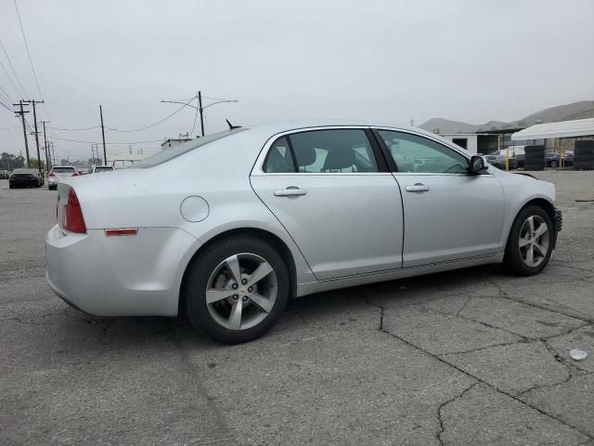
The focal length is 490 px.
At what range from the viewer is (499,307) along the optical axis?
3879 mm

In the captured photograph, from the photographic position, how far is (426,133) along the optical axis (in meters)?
4.27

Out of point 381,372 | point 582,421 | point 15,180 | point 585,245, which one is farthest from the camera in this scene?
point 15,180

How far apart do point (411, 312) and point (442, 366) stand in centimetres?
98

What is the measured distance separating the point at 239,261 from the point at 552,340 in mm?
2116

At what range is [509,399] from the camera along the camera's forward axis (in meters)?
2.47

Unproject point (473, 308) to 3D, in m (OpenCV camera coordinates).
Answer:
(1.41, 0.68, 3.86)

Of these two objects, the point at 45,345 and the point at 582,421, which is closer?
the point at 582,421

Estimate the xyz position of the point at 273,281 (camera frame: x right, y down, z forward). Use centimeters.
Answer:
(-16, 40, 331)

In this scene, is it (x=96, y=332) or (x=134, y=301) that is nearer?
(x=134, y=301)

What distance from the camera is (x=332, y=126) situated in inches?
151

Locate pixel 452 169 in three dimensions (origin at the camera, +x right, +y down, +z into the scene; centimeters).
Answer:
(136, -47, 424)

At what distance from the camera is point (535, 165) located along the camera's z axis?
1166 inches

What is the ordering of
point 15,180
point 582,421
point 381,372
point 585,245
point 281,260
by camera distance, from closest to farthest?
point 582,421 → point 381,372 → point 281,260 → point 585,245 → point 15,180

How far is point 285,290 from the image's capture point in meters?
3.37

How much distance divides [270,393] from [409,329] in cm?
129

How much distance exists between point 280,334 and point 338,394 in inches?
37.3

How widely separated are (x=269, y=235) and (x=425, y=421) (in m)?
1.57

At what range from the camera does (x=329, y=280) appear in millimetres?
3588

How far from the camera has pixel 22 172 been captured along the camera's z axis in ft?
106

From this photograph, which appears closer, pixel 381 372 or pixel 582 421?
pixel 582 421

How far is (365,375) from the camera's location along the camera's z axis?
2764mm

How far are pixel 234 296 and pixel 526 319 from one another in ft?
7.07
